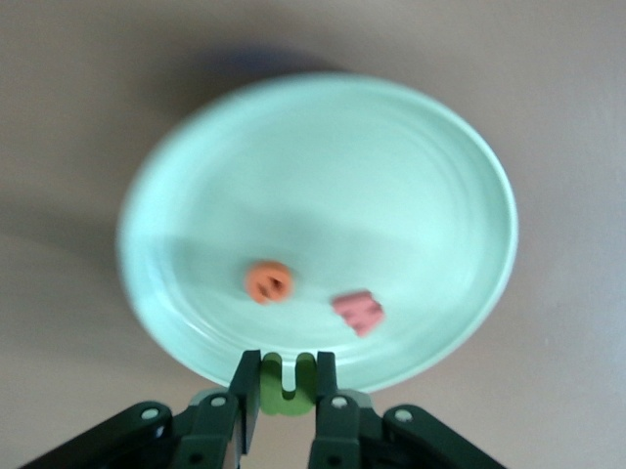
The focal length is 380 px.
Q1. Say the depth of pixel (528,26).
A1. roughly 16.5 centimeters

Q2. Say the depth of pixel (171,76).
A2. roughly 16.3 centimeters

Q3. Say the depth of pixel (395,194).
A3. roughly 19.9 centimeters

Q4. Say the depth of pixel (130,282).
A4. roughly 18.5 centimeters

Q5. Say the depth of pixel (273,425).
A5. roughly 29.8 centimeters

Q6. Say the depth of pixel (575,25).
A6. roughly 16.7 centimeters

